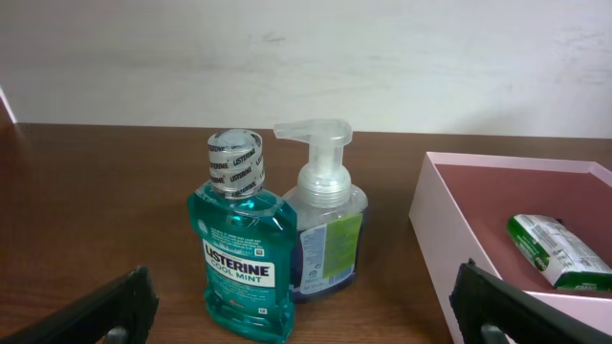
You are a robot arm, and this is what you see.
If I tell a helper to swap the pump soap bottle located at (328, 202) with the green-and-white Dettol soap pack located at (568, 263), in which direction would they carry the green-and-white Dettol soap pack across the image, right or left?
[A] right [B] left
B
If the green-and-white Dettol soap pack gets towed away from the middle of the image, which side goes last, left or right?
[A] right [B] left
B
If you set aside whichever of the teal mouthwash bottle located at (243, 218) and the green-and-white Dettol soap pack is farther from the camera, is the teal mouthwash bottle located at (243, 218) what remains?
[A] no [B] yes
B
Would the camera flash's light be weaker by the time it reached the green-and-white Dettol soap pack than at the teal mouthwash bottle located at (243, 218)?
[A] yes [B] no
A
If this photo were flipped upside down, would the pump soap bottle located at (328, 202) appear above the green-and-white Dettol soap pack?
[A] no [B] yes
A
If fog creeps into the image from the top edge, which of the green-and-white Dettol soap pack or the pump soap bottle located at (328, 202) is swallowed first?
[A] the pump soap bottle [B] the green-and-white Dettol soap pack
A
